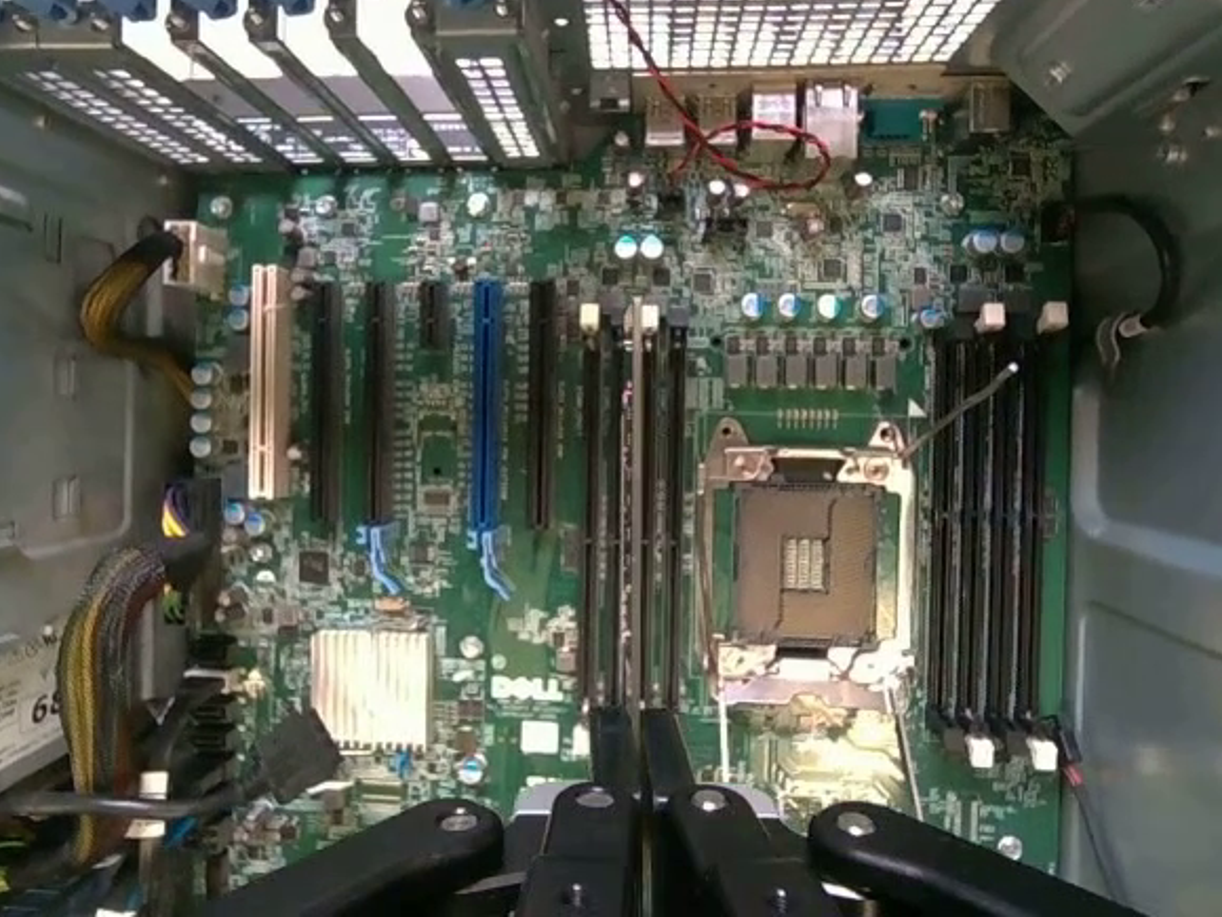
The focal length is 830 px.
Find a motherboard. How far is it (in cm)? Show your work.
Pixel: (603, 431)
Endpoints: (223, 505), (1064, 492)
Apparent span = sqrt((1064 - 223)^2 + (505 - 492)^2) = 841 px
True span ≈ 30.5 cm
Depth = focal length * true span / apparent span = 830 * 30.5 / 841 = 30.1 cm
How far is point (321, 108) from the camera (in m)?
0.255
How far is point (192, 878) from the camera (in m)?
0.316
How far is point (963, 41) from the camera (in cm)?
24.3
